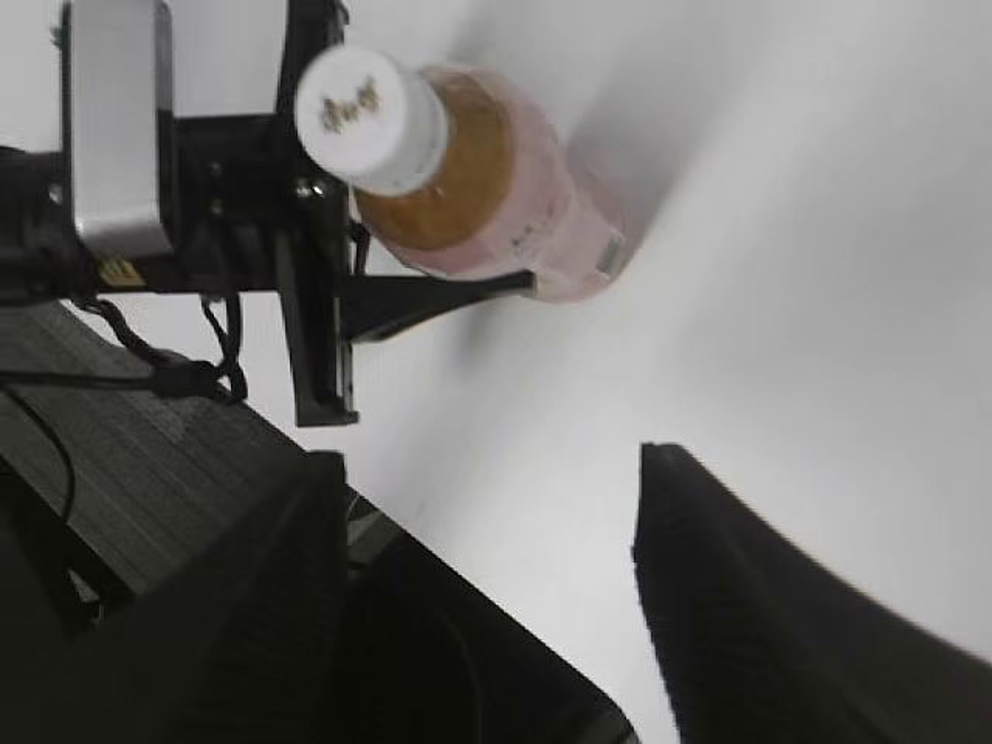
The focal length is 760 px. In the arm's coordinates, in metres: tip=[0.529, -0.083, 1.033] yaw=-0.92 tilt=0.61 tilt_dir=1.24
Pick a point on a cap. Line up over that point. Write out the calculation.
Cap: at (369, 117)
Going straight down, the gripper lands at: (674, 431)
Gap right in the image ≈ -0.045 m
Gap up in the image ≈ 0.082 m
Image right, in the arm's axes = (cos(yaw), sin(yaw)) = (cos(-0.92), sin(-0.92)) = (0.606, -0.796)
Image up, in the arm's axes = (-sin(yaw), cos(yaw)) = (0.796, 0.606)
Move = gap right · image right + gap up · image up = -0.045 · (0.606, -0.796) + 0.082 · (0.796, 0.606) = (0.038, 0.086) m
Goal = tip + move = (0.529, -0.083) + (0.038, 0.086) = (0.567, 0.003) m
Length of the move = √(0.038² + 0.086²) = 0.094 m
Already lined up (within 0.02 m)? 0.094 ≥ 0.02, so no
